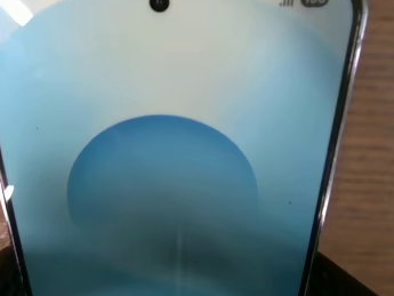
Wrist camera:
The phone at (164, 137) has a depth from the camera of 7.5 centimeters.
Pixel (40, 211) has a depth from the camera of 8.0 centimeters.
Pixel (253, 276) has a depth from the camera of 9.2 centimeters.
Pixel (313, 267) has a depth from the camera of 8.9 centimeters.
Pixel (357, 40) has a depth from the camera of 7.4 centimeters.
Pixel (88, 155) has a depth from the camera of 7.5 centimeters.
